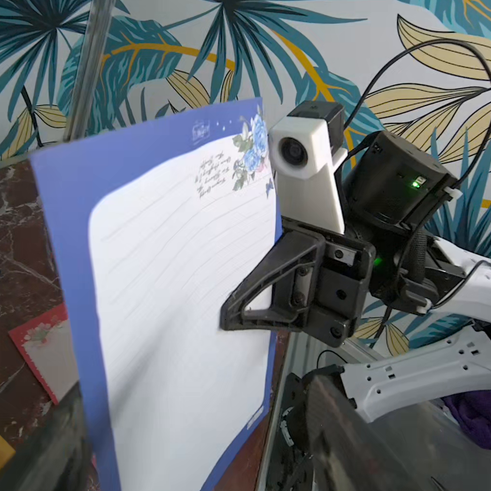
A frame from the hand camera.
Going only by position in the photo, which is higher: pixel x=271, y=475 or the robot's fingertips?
the robot's fingertips
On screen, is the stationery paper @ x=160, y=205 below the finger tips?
no
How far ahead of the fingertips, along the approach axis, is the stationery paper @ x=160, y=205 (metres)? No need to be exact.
about 0.05m
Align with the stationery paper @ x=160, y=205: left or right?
left
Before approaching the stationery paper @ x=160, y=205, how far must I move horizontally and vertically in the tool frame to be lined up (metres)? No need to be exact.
left by 0.02m, up by 0.03m
